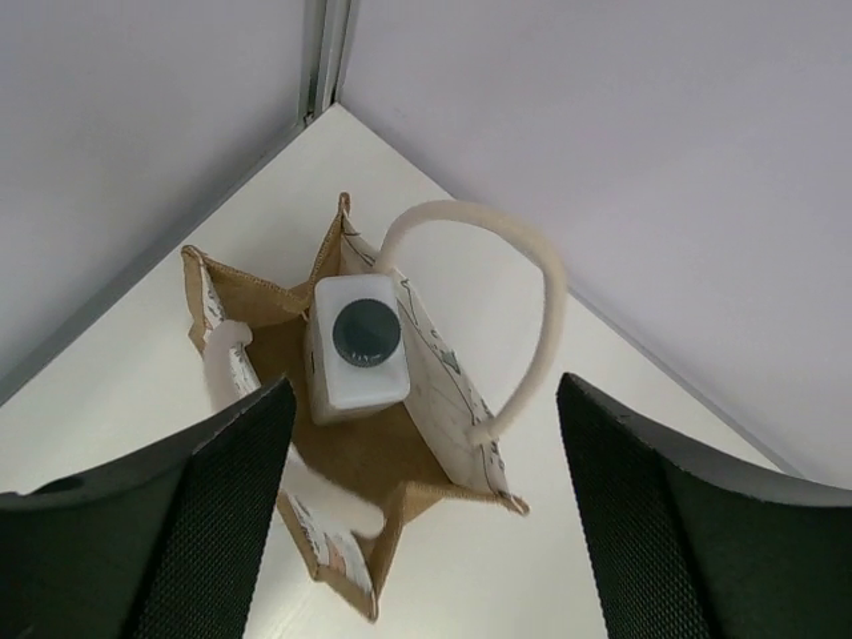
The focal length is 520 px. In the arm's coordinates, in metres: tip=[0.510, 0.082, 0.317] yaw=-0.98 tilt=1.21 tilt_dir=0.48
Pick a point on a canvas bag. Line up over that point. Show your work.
Canvas bag: pixel (424, 451)
Where the gripper would land: (327, 453)
Offset right in the picture ≈ 0.080 m
Offset up in the picture ≈ 0.003 m
Picture right, in the arm's axes = (cos(yaw), sin(yaw)) = (cos(-0.98), sin(-0.98)) = (0.557, -0.830)
Picture up, in the arm's axes = (-sin(yaw), cos(yaw)) = (0.830, 0.557)
Move = offset right × picture right + offset up × picture up = 0.080 × (0.557, -0.830) + 0.003 × (0.830, 0.557) = (0.047, -0.065) m
Target = tip + move = (0.510, 0.082) + (0.047, -0.065) = (0.557, 0.017) m
Length of the move = √(0.047² + (-0.065)²) = 0.080 m
Lined up before the move (within 0.02 m)? 0.080 ≥ 0.02, so no
